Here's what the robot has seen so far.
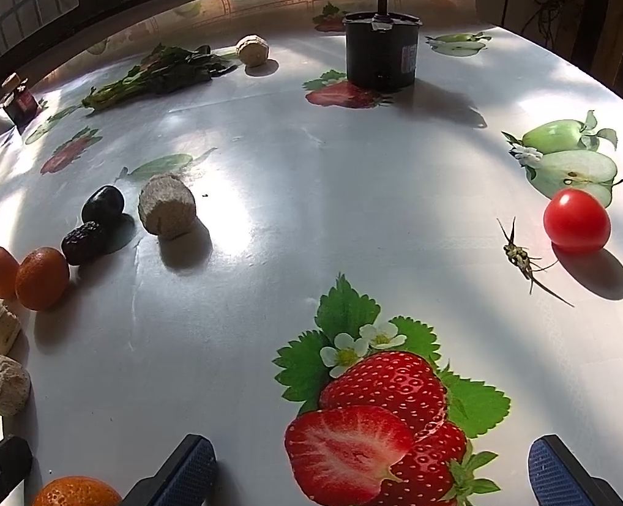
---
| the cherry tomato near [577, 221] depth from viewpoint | 13.1 cm |
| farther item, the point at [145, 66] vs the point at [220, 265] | The point at [145, 66] |
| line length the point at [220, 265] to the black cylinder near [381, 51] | 20.7 cm |
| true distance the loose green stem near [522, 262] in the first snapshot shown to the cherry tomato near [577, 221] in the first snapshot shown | 3.2 cm |
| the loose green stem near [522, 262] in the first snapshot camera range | 14.2 cm |
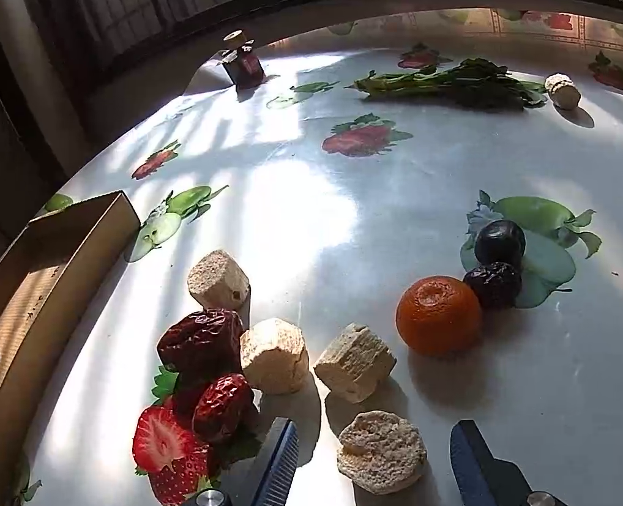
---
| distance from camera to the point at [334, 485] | 11.5 cm |
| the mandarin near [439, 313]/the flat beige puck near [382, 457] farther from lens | The mandarin |
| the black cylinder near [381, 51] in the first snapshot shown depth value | 25.8 cm |
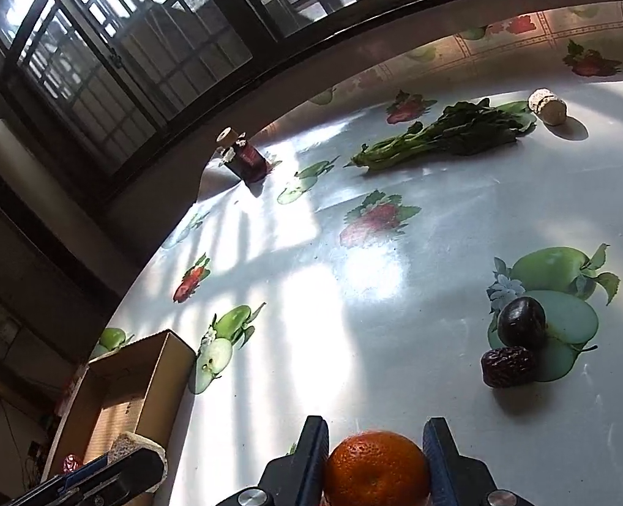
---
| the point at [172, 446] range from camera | 26.2 cm |
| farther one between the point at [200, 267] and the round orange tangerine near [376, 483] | The point at [200, 267] |
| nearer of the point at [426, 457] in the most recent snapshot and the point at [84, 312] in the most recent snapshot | The point at [426, 457] in the most recent snapshot |
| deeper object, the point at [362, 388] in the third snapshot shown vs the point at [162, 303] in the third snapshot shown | The point at [162, 303] in the third snapshot shown |
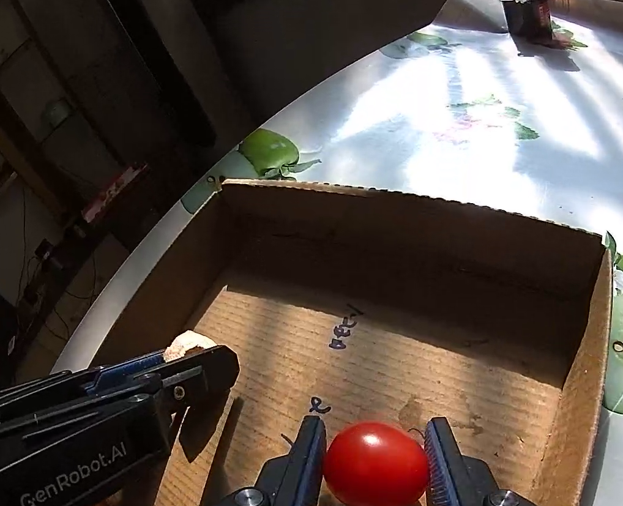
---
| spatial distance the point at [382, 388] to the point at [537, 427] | 6.1 cm |
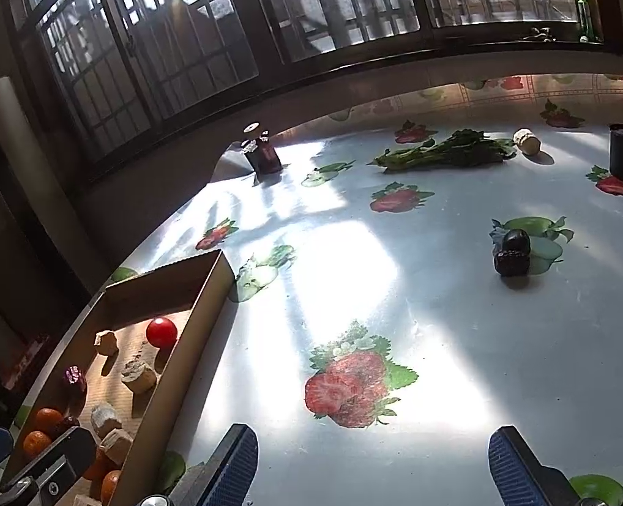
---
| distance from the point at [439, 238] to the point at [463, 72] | 105.8 cm |
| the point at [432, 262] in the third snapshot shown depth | 24.2 cm |
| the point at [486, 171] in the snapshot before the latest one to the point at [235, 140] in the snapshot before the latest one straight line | 175.6 cm |
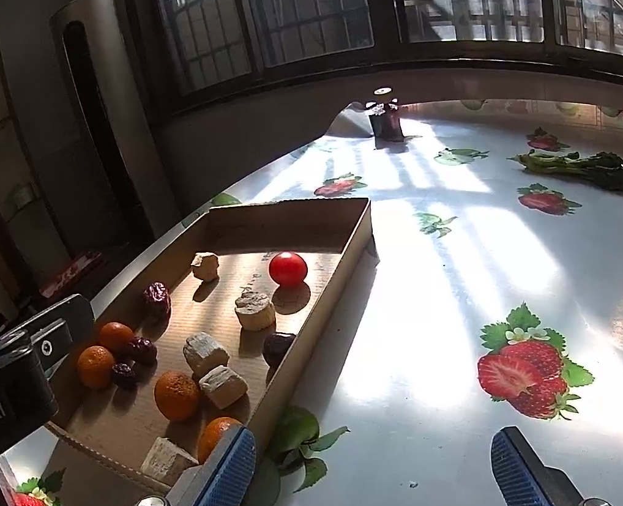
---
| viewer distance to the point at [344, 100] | 141.9 cm |
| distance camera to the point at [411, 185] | 45.8 cm |
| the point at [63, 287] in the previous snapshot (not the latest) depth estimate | 171.4 cm |
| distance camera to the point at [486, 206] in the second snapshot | 20.1 cm |
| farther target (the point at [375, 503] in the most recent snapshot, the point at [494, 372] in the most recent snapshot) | The point at [494, 372] in the most recent snapshot |
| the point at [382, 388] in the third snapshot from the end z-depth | 13.5 cm |
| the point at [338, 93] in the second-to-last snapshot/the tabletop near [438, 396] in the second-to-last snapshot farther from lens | The point at [338, 93] in the second-to-last snapshot |
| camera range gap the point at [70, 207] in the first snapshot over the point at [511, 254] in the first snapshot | 8.1 cm |
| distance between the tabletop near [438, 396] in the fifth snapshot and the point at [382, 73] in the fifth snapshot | 124.3 cm |
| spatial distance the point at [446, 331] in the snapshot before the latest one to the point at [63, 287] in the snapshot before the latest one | 206.7 cm |
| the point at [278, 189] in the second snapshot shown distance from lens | 27.2 cm |
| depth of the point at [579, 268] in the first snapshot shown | 13.7 cm |
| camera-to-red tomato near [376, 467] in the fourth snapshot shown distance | 8.7 cm |
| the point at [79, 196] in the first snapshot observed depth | 23.4 cm |
